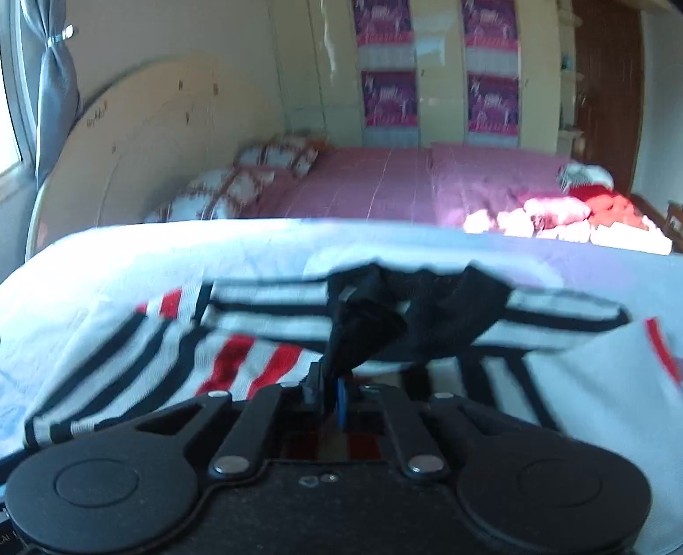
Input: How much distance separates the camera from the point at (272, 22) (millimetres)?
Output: Approximately 1886mm
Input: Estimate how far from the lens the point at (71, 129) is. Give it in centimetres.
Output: Approximately 68cm
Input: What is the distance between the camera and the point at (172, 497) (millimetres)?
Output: Approximately 43mm
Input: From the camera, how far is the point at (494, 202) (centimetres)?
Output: Approximately 102cm
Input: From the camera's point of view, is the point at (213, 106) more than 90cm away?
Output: Yes
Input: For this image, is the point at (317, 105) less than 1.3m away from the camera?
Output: No
